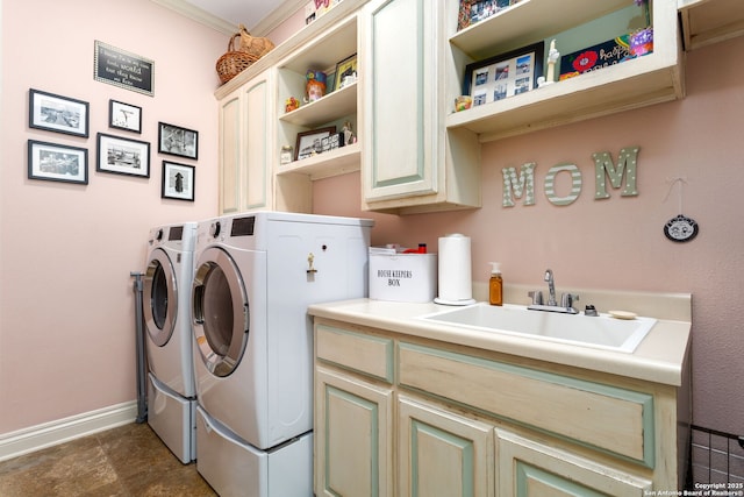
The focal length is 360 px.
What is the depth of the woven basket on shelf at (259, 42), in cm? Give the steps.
Opposite edges: (239, 30), (274, 47)
True size: about 28.3 cm
Apparent size = sqrt((274 - 239)^2 + (47 - 30)^2) = 39 px
Depth = focal length * true size / apparent size = 360 * 28.3 / 39 = 261.2 cm
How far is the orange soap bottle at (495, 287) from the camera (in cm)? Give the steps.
Opposite edges: (495, 262), (495, 305)
True size: about 18.5 cm
Apparent size = 305 - 262 = 43 px
Depth = focal length * true size / apparent size = 360 * 18.5 / 43 = 154.9 cm
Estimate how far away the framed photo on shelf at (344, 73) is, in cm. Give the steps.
Opposite edges: (355, 53), (334, 89)
True size: about 24.4 cm
Apparent size = sqrt((355 - 334)^2 + (89 - 53)^2) = 42 px
Depth = focal length * true size / apparent size = 360 * 24.4 / 42 = 209.1 cm
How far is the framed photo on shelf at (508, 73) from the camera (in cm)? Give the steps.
Opposite edges: (462, 89), (543, 63)
True size: about 34.7 cm
Apparent size = sqrt((543 - 462)^2 + (89 - 63)^2) = 85 px
Depth = focal length * true size / apparent size = 360 * 34.7 / 85 = 147.0 cm
